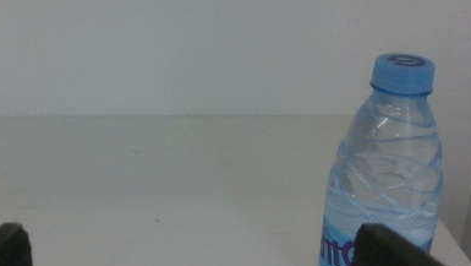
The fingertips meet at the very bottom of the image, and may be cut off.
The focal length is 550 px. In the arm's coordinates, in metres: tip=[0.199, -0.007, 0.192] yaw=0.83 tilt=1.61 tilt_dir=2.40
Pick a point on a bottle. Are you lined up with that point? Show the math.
Bottle: pixel (385, 173)
Going straight down, the gripper lands: below the image
Gap right in the image ~ 0.115 m
Gap up in the image ~ 0.187 m
Image right, in the arm's axes = (cos(yaw), sin(yaw)) = (cos(0.83), sin(0.83)) = (0.675, 0.738)
Image up, in the arm's axes = (-sin(yaw), cos(yaw)) = (-0.738, 0.675)
Move = gap right * image right + gap up * image up = 0.115 * (0.675, 0.738) + 0.187 * (-0.738, 0.675) = (-0.060, 0.211) m
Target = tip + move = (0.199, -0.007) + (-0.060, 0.211) = (0.139, 0.204) m
Distance to move = sqrt((-0.060)**2 + 0.211**2) = 0.219 m
Lined up (within 0.02 m)? 0.219 >= 0.02, so no
